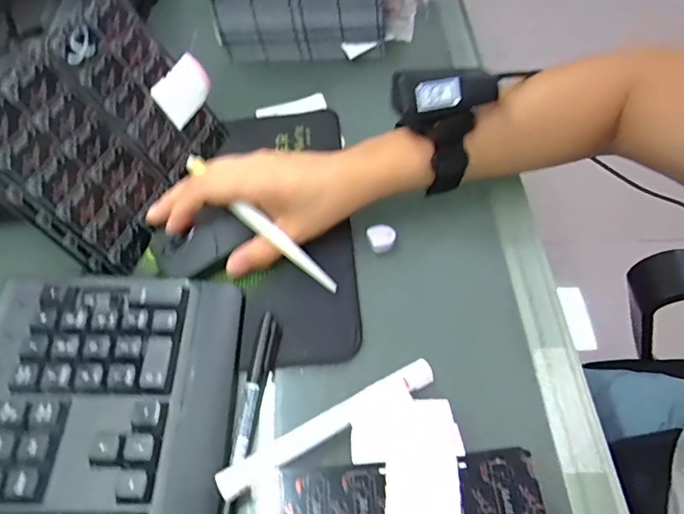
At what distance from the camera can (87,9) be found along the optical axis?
0.360 meters

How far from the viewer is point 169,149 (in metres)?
0.420

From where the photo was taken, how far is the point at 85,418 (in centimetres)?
29.7

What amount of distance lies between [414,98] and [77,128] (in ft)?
0.771

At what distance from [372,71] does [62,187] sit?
0.337 meters

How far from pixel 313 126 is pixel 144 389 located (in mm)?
290

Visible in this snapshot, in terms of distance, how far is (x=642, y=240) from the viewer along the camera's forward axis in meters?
1.210

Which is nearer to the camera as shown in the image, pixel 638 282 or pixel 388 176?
pixel 388 176

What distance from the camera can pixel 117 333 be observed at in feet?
1.061

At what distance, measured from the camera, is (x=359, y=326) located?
1.170 feet

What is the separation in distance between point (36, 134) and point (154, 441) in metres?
0.213

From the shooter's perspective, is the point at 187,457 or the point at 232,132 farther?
the point at 232,132

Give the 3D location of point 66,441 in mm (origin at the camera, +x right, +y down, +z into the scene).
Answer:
(-158, 106, 289)

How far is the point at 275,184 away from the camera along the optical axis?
0.350 meters

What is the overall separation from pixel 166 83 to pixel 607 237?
3.714 ft

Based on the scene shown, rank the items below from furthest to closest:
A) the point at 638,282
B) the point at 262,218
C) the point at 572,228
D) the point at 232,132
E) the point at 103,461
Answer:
the point at 572,228, the point at 638,282, the point at 232,132, the point at 262,218, the point at 103,461

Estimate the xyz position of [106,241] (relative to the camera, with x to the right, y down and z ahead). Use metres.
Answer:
(-0.174, -0.012, 0.373)

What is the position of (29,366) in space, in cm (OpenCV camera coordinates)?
(-19.1, 6.7, 30.7)

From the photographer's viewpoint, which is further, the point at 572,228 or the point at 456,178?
the point at 572,228

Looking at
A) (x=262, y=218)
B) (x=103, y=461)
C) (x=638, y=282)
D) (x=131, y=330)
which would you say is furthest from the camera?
(x=638, y=282)

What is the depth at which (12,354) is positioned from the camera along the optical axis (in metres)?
0.318

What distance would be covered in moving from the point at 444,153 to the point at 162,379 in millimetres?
243

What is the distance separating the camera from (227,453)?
0.308 metres
